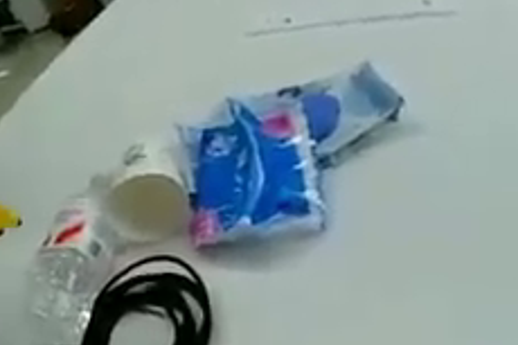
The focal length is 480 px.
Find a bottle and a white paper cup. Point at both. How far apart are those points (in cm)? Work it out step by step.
Bottle: pixel (73, 264), depth ≈ 37.3 cm
White paper cup: pixel (147, 201), depth ≈ 39.4 cm
Difference across the image ≈ 7.9 cm
Depth difference = 39.4 − 37.3 = 2.1 cm
Total distance = √(difference across the image² + depth difference²) = √(7.9² + 2.1²) = 8.2 cm
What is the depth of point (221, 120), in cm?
48.0
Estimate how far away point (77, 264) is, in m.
0.374
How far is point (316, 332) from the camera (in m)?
0.300
